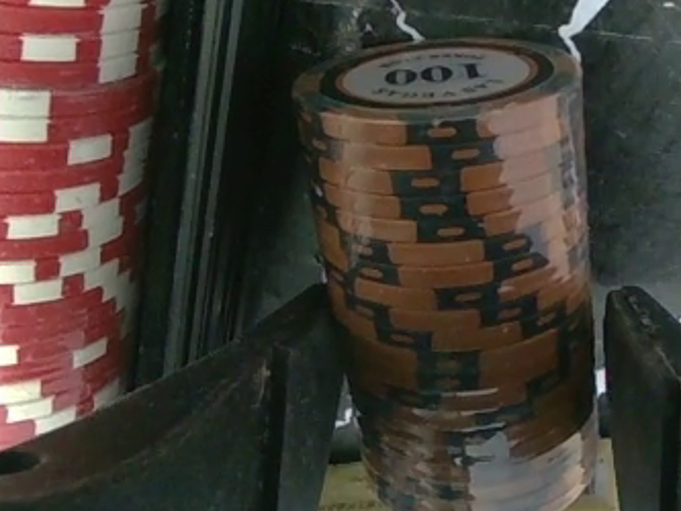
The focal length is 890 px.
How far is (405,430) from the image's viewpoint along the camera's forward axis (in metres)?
0.132

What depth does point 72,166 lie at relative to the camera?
11.7cm

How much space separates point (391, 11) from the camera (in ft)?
0.454

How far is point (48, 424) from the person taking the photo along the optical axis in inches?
5.41

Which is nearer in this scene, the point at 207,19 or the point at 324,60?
the point at 207,19

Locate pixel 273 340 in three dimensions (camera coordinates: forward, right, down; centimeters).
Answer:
(11.8, -0.8, 1.1)

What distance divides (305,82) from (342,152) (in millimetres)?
16

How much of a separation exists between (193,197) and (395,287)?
0.095 ft

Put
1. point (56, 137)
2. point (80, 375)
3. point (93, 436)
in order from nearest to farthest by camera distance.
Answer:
point (93, 436) < point (56, 137) < point (80, 375)

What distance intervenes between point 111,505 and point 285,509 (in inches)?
1.90

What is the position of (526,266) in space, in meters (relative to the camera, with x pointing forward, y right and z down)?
(0.118, 0.025, 0.002)

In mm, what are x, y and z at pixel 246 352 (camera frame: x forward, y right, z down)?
(113, -11, 12)

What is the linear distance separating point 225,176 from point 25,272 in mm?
27

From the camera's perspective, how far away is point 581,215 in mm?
123

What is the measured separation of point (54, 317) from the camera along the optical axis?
0.418ft

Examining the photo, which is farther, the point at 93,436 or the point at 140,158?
the point at 140,158

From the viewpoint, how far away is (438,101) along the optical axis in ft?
0.370

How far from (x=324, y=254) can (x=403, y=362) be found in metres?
0.019

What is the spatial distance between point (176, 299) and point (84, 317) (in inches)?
0.48

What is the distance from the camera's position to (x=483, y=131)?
0.109 metres

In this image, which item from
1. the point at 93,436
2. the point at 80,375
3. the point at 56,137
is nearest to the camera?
the point at 93,436

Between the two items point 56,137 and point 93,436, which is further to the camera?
point 56,137

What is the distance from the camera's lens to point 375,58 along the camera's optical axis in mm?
130
